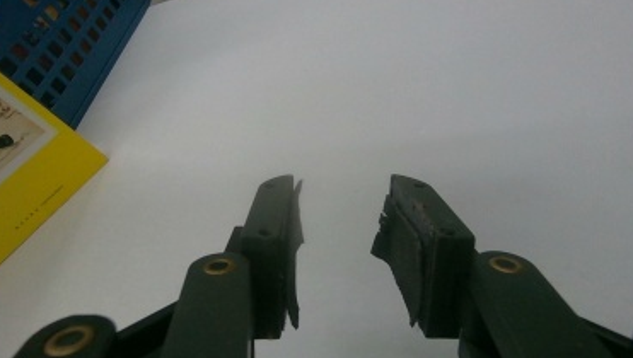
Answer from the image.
**Estimate the real-world distance between point x=592, y=159 and point x=132, y=196. Reply in plain English.**
It comes to 25.9 cm.

**which of point x=314, y=210 and point x=403, y=343 does the camera see from farther away
Reply in plain English.**
Point x=314, y=210 lies farther out.

**Depth of point x=162, y=79 from the viewer? Reply in plain English.**
The depth is 32.1 cm.

**the depth at point x=499, y=219? Reply in plain English.**
Somewhere near 16.0 cm.

**Point x=512, y=128 — depth? Reply in plain English.**
I'd estimate 18.2 cm.

**Can you tell me which is farther away, point x=132, y=196 or point x=592, y=159? Reply in plain English.**
That would be point x=132, y=196.

**Estimate the distance that separates point x=162, y=79 and point x=314, y=210. Reply in plain English.**
21.2 cm or so.

**How long would a straight line from point x=512, y=128 to point x=499, y=219 be? Reply in plain English.**
Around 5.0 cm.

